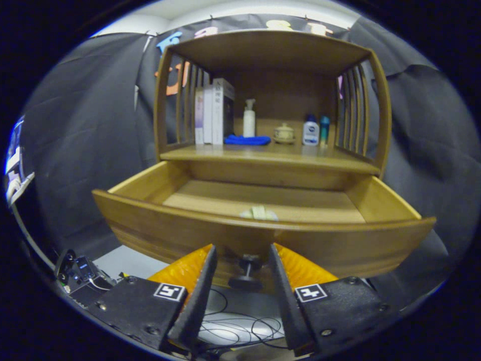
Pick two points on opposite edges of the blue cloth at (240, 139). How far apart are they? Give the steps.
True size ~ 15.4 cm
Edge pixels: (225, 139), (270, 141)
Size in pixels = sqrt((270 - 225)**2 + (141 - 139)**2) = 45 px
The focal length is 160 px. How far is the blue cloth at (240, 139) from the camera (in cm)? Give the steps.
Depth = focal length * true size / size in pixels = 160 * 15.4 / 45 = 54.8 cm
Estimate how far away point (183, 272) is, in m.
0.088
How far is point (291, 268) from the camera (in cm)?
9.5
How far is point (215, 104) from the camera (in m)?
0.467
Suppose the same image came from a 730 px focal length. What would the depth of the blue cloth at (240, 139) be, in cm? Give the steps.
Depth = focal length * true size / size in pixels = 730 * 15.4 / 45 = 249.8 cm
